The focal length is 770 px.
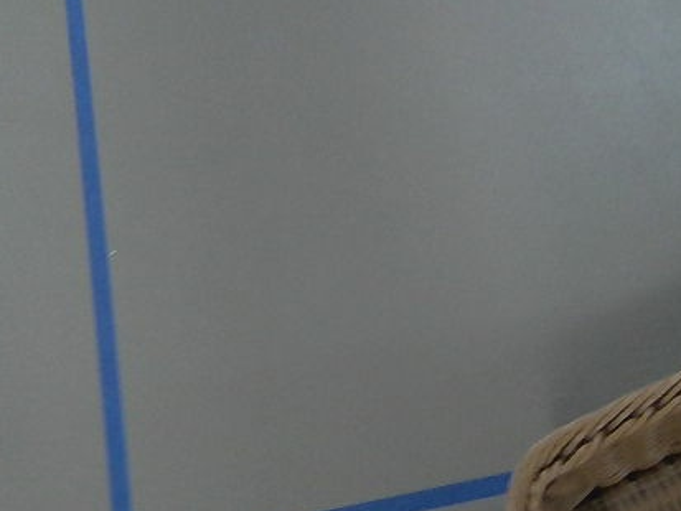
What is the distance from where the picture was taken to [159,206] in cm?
43.3

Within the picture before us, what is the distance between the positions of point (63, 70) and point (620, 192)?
0.33 metres

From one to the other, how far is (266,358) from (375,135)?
143mm

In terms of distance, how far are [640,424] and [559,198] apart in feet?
0.49

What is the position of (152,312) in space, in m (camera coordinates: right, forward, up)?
(-0.101, 0.414, -0.031)

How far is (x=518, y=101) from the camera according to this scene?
453mm

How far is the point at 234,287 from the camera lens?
1.373 feet

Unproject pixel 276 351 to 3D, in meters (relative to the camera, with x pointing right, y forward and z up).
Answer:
(-0.034, 0.407, -0.052)

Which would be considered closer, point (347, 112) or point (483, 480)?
point (483, 480)

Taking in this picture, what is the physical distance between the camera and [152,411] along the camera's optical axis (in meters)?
0.40

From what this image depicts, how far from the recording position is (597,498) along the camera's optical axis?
1.207ft

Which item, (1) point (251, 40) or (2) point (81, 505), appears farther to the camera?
(1) point (251, 40)

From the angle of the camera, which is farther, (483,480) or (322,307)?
(322,307)

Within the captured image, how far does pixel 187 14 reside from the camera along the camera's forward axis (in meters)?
0.47

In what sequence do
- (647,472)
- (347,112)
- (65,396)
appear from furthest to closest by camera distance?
(347,112) > (65,396) > (647,472)

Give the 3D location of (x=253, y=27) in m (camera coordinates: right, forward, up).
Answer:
(-0.052, 0.469, 0.137)

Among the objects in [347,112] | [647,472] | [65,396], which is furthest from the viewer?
[347,112]

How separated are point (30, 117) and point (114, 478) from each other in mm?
213

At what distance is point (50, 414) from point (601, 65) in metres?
0.37

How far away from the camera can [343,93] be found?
1.494 ft

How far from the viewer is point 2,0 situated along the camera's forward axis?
1.559ft

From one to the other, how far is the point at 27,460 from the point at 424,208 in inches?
9.82

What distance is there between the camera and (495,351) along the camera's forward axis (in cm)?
40.5
